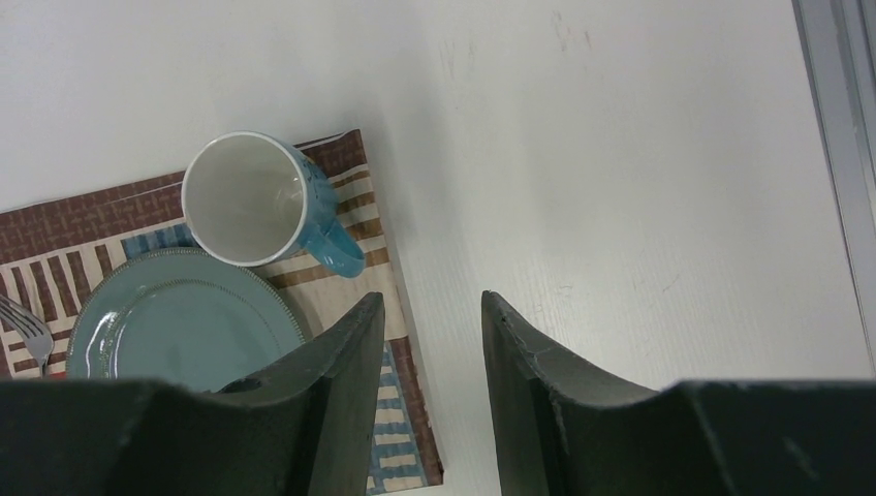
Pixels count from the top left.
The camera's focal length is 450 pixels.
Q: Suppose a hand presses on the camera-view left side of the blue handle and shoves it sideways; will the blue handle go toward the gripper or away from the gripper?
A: Toward the gripper
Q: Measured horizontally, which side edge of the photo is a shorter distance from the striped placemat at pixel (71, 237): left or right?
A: Left
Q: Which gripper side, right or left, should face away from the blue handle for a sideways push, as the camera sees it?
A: Right
